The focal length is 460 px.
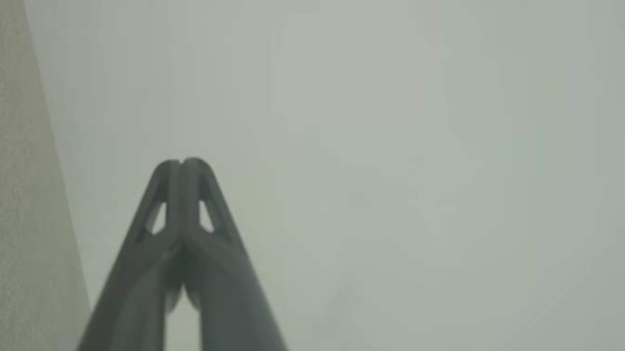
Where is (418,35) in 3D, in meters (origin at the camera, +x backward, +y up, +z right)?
(-0.663, 0.194, 0.143)

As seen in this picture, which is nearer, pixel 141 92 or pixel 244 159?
pixel 141 92

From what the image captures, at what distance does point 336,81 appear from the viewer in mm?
685

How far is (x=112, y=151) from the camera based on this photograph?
2.254 ft

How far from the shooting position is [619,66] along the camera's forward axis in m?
0.756

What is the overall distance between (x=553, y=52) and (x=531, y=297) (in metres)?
0.565

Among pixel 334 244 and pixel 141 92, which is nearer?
pixel 141 92

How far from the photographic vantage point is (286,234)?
882 millimetres

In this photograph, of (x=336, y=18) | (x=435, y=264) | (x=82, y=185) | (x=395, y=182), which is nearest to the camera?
(x=336, y=18)

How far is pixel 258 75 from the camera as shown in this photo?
25.67 inches

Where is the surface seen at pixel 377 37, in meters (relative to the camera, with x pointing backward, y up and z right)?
(-0.652, 0.192, 0.088)

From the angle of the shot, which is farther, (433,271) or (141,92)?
(433,271)

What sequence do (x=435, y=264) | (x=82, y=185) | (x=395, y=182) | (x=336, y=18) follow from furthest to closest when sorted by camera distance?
(x=435, y=264), (x=395, y=182), (x=82, y=185), (x=336, y=18)

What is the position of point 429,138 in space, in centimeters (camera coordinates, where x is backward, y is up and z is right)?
(-78.6, 6.2, 18.1)

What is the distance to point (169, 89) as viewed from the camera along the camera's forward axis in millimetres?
636

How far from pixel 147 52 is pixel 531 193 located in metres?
0.708

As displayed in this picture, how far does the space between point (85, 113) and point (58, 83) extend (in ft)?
0.202

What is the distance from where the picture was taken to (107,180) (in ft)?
2.373

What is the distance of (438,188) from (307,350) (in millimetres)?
545

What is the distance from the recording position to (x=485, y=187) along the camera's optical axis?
88.2 cm

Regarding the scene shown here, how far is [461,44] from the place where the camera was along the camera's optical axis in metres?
0.684

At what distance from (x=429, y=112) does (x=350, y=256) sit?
1.123ft

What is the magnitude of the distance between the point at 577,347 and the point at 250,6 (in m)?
1.035
